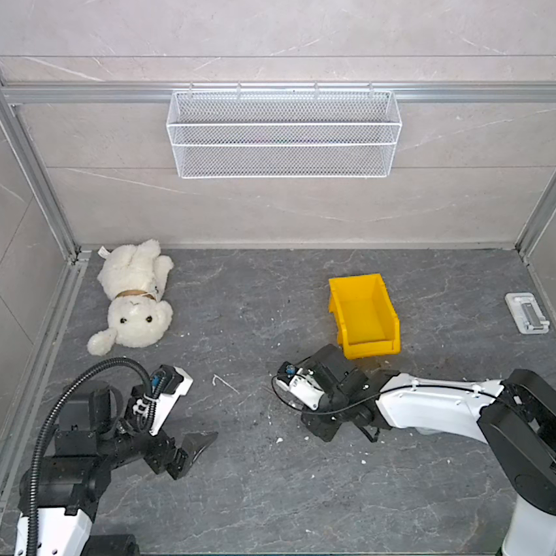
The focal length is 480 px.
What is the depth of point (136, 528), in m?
0.811
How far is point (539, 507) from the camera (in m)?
0.507
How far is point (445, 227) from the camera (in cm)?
123.2
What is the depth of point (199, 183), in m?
1.118
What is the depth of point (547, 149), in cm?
105.7
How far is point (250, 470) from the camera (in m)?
0.871
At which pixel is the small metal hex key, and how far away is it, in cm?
(226, 383), 98.8 cm
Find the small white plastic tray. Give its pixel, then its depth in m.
(523, 307), 1.097 m
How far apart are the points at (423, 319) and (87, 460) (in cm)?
79.2
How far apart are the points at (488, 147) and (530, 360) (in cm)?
47.5
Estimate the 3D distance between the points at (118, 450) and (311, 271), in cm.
68.8
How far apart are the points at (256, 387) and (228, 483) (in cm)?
19.5
